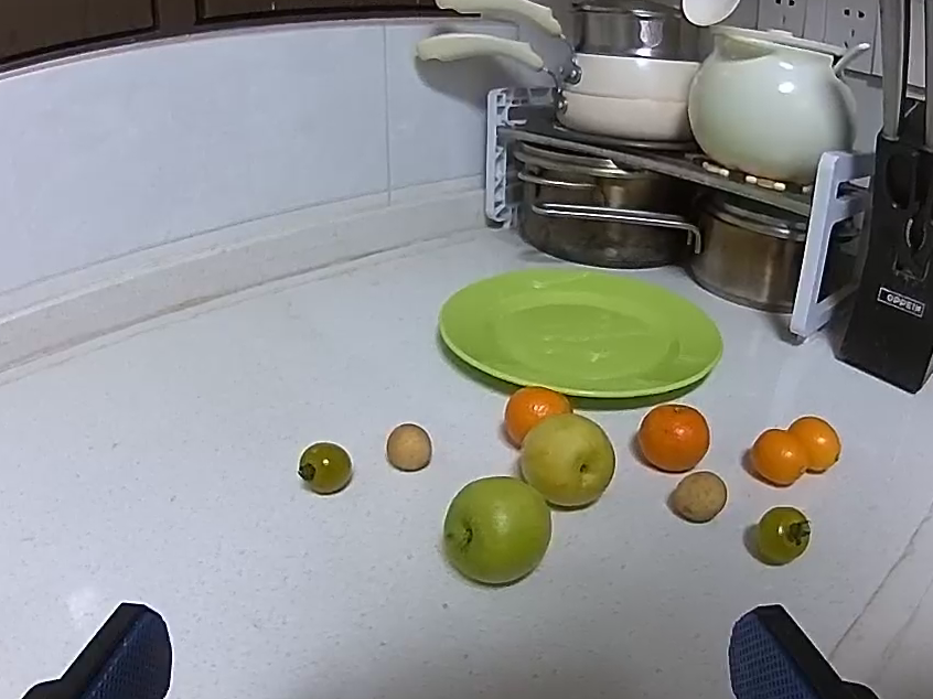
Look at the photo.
> After releasing the black knife block @ x=904, y=298, which way in the camera image should the wrist move to get to the green apple @ x=495, y=529, right or left?
A. right
B. left
B. left
> Would choosing the yellow-green apple @ x=566, y=459 be an error if the request was for whichever of the yellow-green apple @ x=566, y=459 and the black knife block @ x=904, y=298 is further right in the image?
A. no
B. yes
B. yes
> Trimming the picture strip by strip from its top, does the yellow-green apple @ x=566, y=459 survive longer than the black knife block @ x=904, y=298?
A. yes
B. no
A. yes
> If someone blew on the pot rack @ x=833, y=242 from the side facing the middle of the photo, which way would it drift in the image, left or right?
A. right
B. left
A. right
